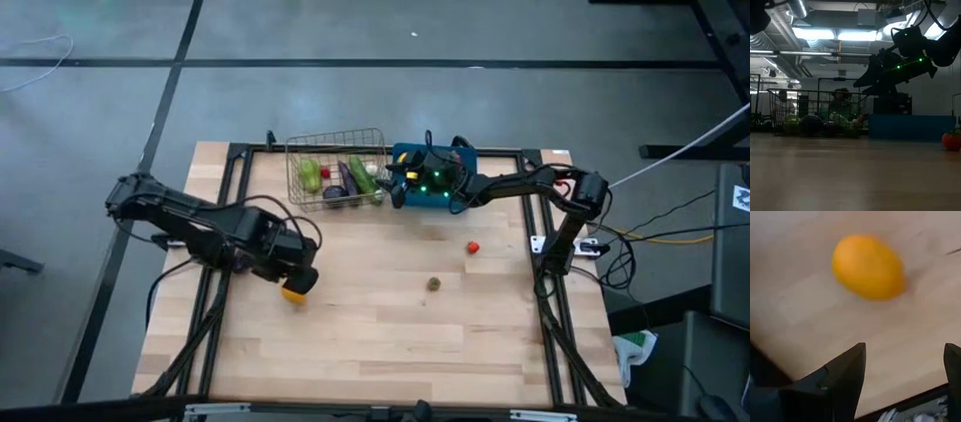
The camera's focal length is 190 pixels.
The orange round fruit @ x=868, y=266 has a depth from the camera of 17.7 cm.
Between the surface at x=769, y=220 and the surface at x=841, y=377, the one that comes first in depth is the surface at x=841, y=377.
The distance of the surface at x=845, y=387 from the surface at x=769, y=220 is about 19.0 cm.
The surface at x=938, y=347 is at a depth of 30.0 cm.
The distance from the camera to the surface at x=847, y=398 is 7.2 cm.
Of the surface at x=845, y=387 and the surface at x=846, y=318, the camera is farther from the surface at x=846, y=318.
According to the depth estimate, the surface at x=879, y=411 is 36.6 cm from the camera.
